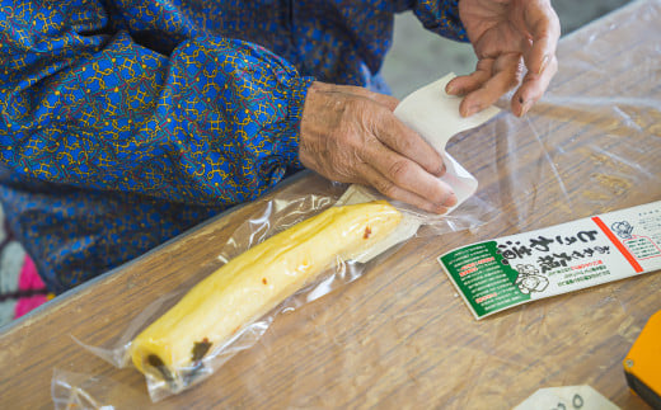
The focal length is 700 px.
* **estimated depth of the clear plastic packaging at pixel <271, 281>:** 449 millimeters
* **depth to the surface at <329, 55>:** 622 millimeters
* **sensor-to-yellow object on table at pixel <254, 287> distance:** 445 millimeters
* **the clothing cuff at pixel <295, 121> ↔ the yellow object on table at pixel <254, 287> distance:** 129 millimeters
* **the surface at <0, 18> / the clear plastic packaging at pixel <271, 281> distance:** 242 millimeters
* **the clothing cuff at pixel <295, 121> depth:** 502 millimeters
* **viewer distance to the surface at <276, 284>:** 450 millimeters
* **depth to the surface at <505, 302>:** 444 millimeters
